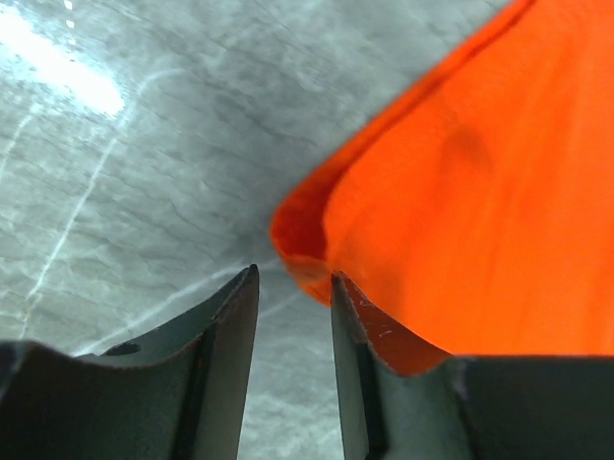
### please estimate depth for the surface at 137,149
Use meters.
0.126 meters.

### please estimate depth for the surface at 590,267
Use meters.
0.201 meters.

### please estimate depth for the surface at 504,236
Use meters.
0.178 meters.

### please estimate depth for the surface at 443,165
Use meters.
0.153 meters.

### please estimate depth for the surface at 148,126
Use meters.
0.123 meters.

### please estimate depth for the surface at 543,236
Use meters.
0.183 meters.

